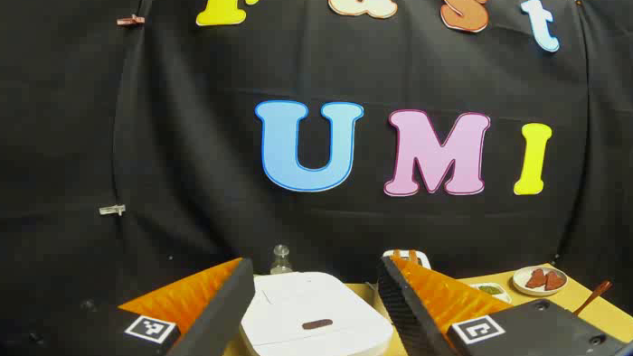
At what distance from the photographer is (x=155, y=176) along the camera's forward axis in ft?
2.932

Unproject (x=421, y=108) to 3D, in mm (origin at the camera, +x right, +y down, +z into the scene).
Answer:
(335, -239, 849)

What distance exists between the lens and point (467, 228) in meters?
0.909

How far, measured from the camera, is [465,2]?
76.5 cm

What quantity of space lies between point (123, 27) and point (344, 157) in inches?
37.07

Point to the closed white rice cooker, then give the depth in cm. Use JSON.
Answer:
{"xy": [315, 332], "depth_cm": 45.3}

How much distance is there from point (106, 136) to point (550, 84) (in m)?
1.661

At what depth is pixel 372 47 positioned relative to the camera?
83.2cm

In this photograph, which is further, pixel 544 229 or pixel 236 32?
pixel 544 229

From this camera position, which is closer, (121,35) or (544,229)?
(121,35)

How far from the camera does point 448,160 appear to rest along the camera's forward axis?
0.874 metres

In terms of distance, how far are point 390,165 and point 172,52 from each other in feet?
2.785

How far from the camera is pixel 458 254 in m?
0.929

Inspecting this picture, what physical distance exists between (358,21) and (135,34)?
816 mm

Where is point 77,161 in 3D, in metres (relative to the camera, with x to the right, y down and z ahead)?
(-0.725, -0.018, 0.664)

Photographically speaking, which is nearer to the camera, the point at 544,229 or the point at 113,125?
the point at 113,125

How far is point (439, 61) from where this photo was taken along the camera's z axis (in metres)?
0.813

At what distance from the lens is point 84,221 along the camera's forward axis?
27.50 inches
